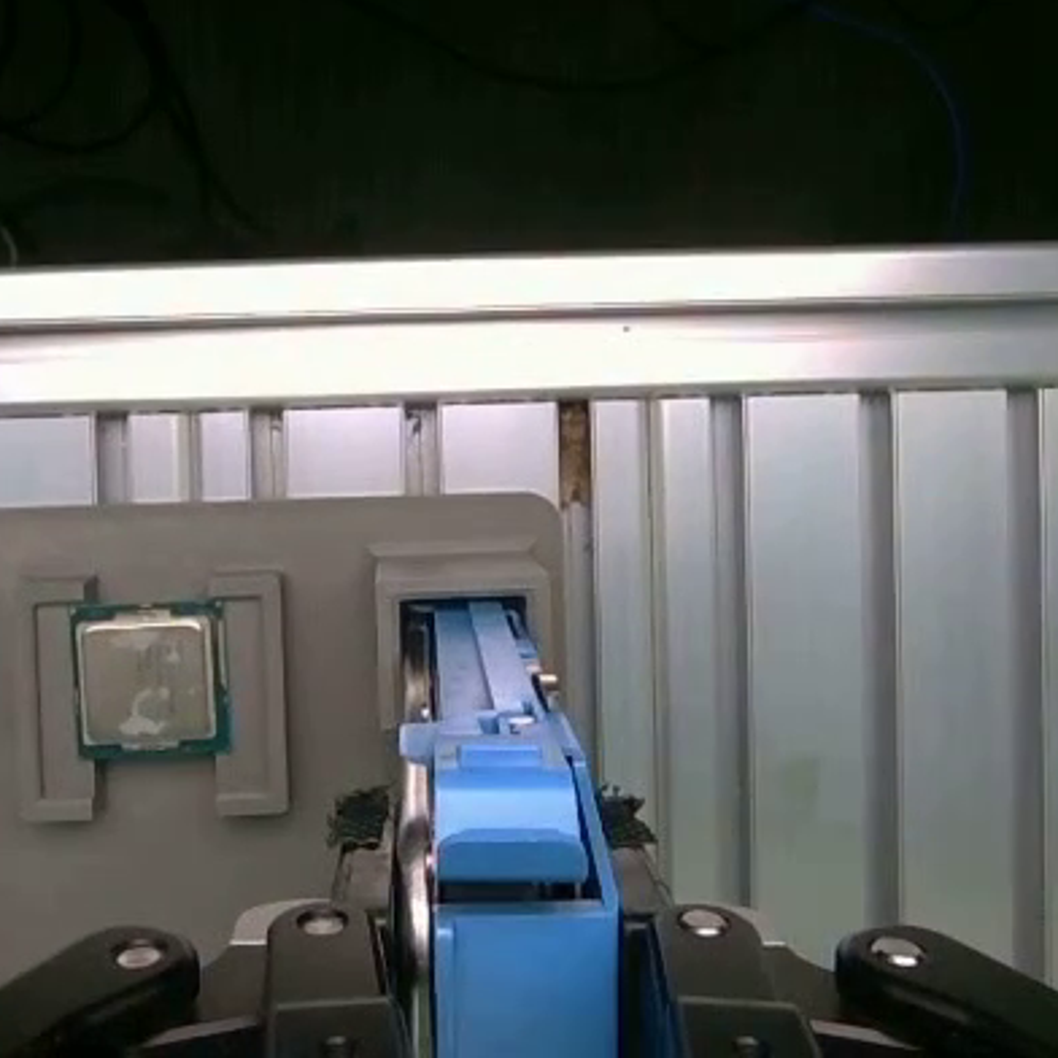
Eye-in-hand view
Q: Looking at this image, is the grey holder plate near (298, 546) placed to the right or the left of the disk?
A: Left
Q: Toward the disk in the image: is the grey holder plate near (298, 546) moved up or down?
A: Down
Q: camera-relative depth of the disk versus the grey holder plate near (298, 546): closer or farther?
A: Closer
